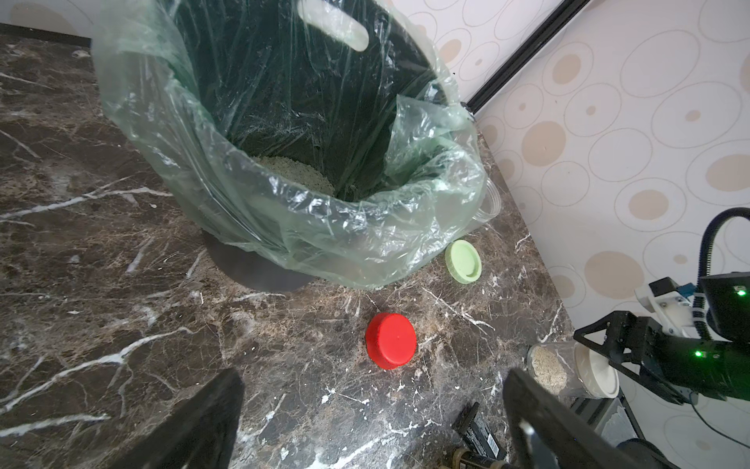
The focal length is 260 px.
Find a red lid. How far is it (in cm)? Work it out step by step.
Position in the image: (389, 336)
Endpoints: (366, 344), (415, 336)
Size in pixels = sqrt((415 - 366)**2 + (344 - 336)**2) = 50 px
Actual size ~ 7.1 cm
Depth = focal length * actual size / size in pixels = 260 * 7.1 / 50 = 36.9 cm
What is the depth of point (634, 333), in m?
0.36
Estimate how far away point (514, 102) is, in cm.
73.1
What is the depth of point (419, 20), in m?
0.52
